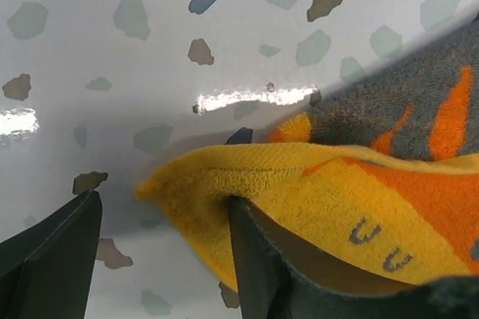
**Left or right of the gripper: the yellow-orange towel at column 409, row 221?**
The yellow-orange towel at column 409, row 221? right.

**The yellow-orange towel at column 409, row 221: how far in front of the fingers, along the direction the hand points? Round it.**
Still 1 centimetre.

